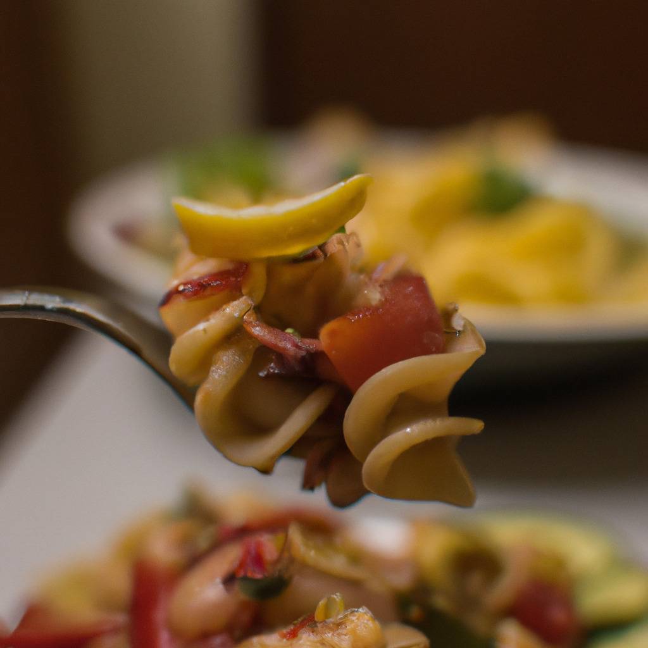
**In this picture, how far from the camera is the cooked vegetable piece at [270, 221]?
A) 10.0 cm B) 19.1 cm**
B

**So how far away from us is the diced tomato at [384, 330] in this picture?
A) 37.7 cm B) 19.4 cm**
B

